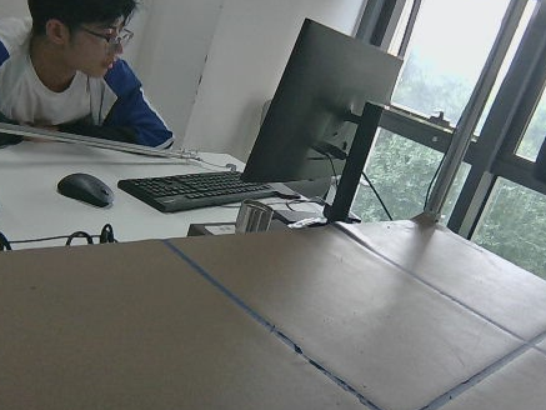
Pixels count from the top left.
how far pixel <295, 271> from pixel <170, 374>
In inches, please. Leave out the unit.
13.5
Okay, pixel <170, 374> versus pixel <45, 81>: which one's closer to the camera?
pixel <170, 374>
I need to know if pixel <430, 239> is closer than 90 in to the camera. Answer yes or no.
yes
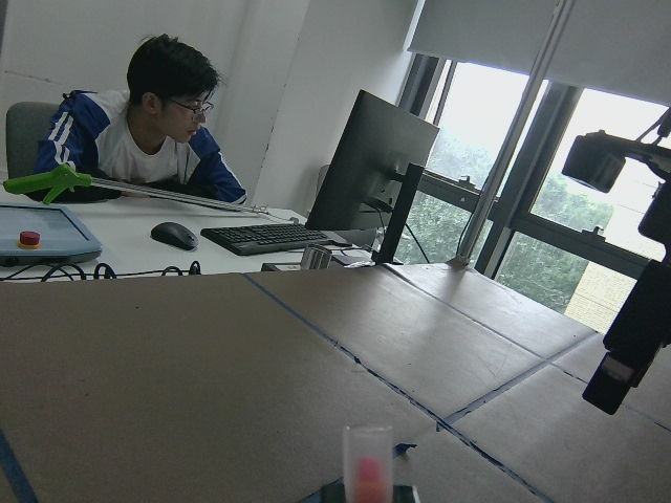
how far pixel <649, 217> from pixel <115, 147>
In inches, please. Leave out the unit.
49.6
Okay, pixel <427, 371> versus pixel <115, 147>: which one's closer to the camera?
pixel <427, 371>
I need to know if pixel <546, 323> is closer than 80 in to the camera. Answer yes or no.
yes
